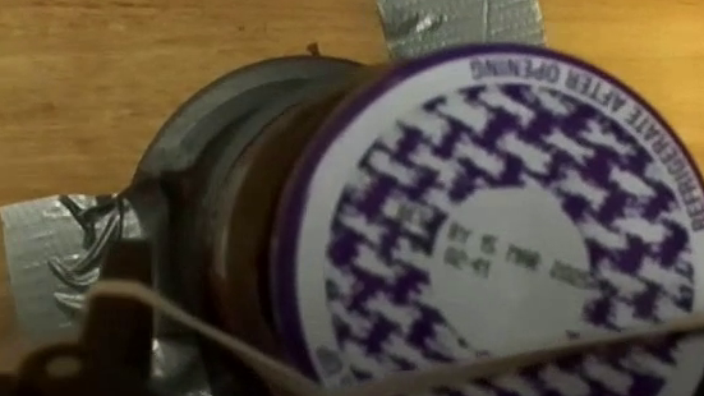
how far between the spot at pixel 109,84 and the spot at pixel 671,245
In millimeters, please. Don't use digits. One hundred sixty-four millimetres.
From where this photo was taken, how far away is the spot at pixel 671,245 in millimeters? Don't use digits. One hundred forty-one millimetres.
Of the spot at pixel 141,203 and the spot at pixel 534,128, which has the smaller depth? The spot at pixel 534,128.
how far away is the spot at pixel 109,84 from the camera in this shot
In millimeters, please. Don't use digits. Two hundred fifty-four millimetres.
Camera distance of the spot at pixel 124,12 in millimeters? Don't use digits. Two hundred fifty-five millimetres.
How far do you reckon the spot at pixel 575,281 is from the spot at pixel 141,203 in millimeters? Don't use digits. One hundred forty-six millimetres.
